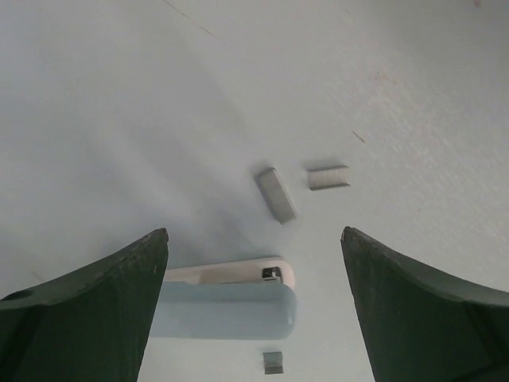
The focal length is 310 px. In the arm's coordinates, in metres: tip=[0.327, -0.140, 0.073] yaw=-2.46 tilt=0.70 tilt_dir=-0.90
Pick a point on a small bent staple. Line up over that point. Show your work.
Small bent staple: at (332, 177)
Spot straight below the gripper: (254, 203)
Offset right in the image ~ 0.053 m
Offset up in the image ~ 0.018 m
Image right, in the arm's axes = (cos(yaw), sin(yaw)) = (cos(-2.46), sin(-2.46)) = (-0.777, -0.630)
Image up, in the arm's axes = (-sin(yaw), cos(yaw)) = (0.630, -0.777)
Move = offset right * image right + offset up * image up = 0.053 * (-0.777, -0.630) + 0.018 * (0.630, -0.777) = (-0.030, -0.047) m
Goal = tip + move = (0.327, -0.140) + (-0.030, -0.047) = (0.297, -0.187) m
Distance to move = sqrt((-0.030)**2 + (-0.047)**2) = 0.056 m
Lined up to begin with (within 0.02 m)? 0.056 >= 0.02, so no
